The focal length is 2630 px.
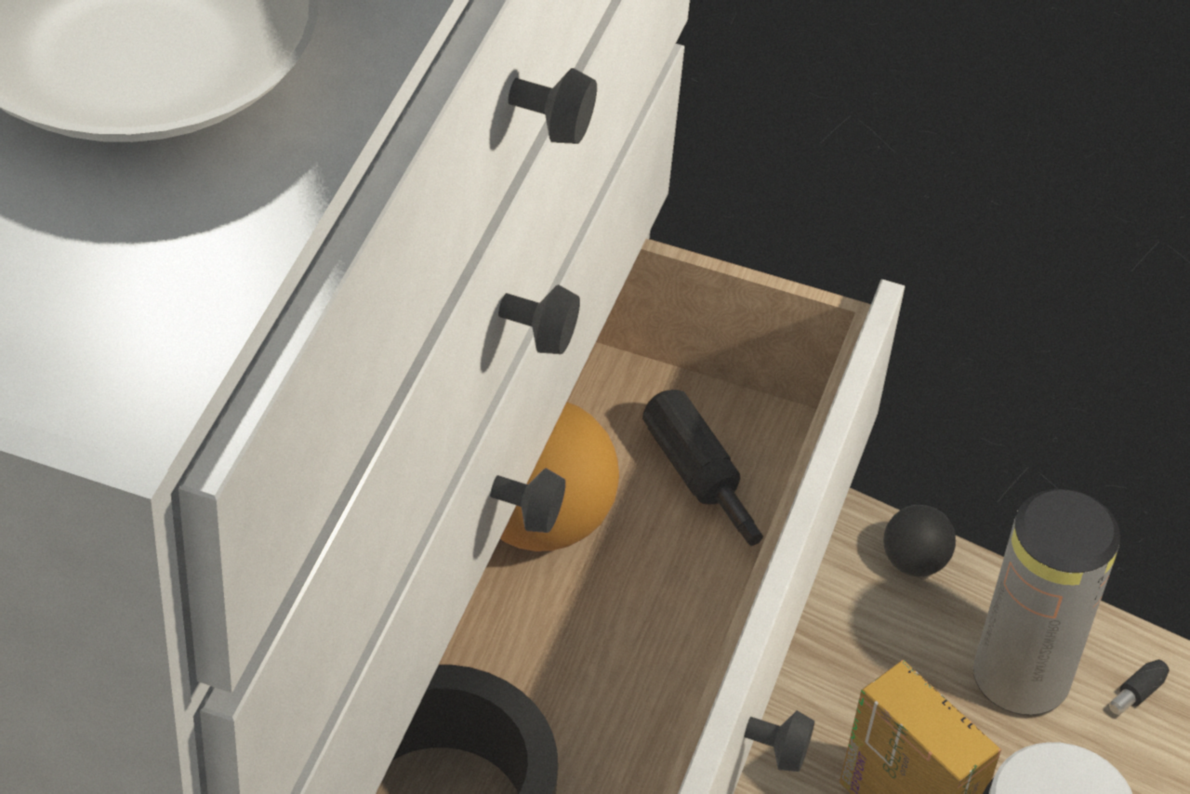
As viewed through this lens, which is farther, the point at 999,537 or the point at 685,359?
the point at 999,537

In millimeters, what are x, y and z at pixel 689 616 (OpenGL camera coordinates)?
(46, -107, -1276)

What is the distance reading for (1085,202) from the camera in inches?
111.25

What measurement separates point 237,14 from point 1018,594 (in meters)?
0.62

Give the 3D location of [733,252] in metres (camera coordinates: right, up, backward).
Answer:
(0.144, 0.151, -2.745)

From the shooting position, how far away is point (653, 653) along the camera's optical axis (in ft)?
4.14

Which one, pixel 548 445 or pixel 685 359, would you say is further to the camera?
pixel 685 359

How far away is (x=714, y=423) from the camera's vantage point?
1.36 meters

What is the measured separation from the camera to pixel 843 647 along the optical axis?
142.6cm

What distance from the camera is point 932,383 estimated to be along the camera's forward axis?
8.664ft

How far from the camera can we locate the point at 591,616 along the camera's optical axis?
4.176ft

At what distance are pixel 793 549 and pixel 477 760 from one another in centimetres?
17.7

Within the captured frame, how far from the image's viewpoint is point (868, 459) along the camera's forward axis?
8.433 feet

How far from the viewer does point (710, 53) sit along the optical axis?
2.95m

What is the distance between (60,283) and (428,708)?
1.477 ft

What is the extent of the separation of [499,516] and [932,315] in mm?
1610
